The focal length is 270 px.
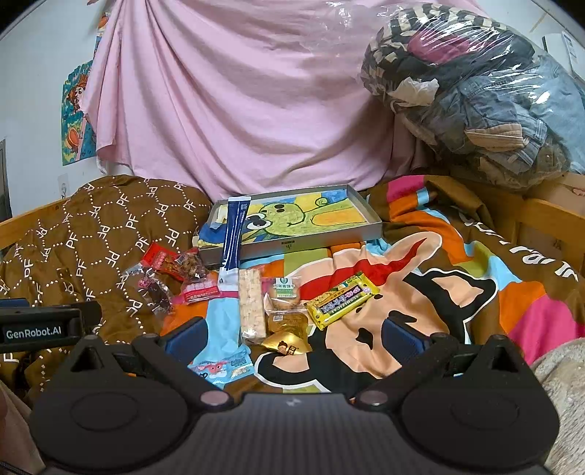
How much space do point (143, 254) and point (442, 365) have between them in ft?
1.704

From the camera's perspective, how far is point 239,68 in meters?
0.588

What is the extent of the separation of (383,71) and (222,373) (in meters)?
0.585

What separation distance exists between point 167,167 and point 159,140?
83 mm

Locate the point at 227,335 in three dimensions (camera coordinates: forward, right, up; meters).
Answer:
(0.374, -0.097, -0.119)

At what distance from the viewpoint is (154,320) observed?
0.378m

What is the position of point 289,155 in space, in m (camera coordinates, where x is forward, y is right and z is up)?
(0.670, -0.013, 0.255)

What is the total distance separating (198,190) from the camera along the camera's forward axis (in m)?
0.625

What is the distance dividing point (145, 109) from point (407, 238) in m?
0.732

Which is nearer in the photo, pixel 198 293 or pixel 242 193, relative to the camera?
pixel 198 293

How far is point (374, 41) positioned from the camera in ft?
1.391

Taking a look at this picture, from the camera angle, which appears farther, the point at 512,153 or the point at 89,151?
the point at 89,151

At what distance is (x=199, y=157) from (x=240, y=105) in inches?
7.01

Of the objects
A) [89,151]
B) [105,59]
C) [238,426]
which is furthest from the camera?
[89,151]

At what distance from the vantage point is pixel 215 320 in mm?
394

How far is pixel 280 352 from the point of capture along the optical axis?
0.326 m

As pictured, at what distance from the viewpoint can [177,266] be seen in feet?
1.544

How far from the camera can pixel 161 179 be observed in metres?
0.594

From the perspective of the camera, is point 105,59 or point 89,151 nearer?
point 105,59

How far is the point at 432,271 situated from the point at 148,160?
714 millimetres

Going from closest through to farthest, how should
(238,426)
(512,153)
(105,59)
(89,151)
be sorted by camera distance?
(238,426), (512,153), (105,59), (89,151)

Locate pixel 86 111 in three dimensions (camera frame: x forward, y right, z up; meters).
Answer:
(0.513, -0.582, 0.398)

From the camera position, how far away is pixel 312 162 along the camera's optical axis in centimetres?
68.0
